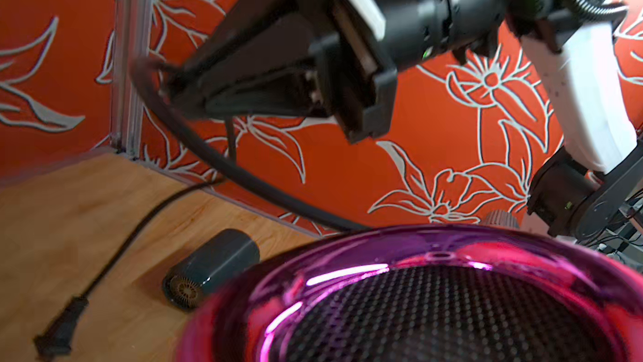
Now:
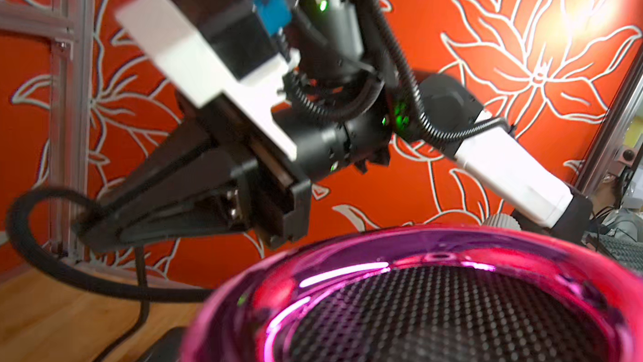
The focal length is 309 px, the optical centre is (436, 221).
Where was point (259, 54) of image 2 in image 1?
out of view
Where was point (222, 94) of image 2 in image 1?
out of view
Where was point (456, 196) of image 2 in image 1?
[500, 148]
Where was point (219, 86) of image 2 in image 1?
out of view
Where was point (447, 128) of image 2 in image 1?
moved
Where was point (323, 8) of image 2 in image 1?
out of view
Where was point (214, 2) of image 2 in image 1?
moved
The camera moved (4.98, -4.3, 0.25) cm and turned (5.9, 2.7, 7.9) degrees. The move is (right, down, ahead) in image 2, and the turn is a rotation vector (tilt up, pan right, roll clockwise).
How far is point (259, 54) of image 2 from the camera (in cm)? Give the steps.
In image 1: out of view, so can't triangulate
Depth ≈ 14.2 cm
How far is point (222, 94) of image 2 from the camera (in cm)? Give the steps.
In image 1: out of view, so can't triangulate
Depth ≈ 14.4 cm
